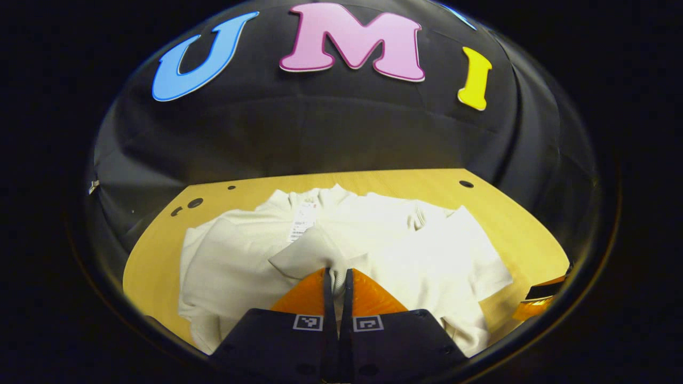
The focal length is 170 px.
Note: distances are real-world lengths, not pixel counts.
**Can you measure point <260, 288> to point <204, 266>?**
9.9 centimeters.

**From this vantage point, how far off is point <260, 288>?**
16.2 centimeters.

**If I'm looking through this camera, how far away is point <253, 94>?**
28.4 centimeters.

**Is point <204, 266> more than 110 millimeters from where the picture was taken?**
Yes.

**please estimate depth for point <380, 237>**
25.9 centimeters.

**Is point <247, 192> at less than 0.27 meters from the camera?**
No.

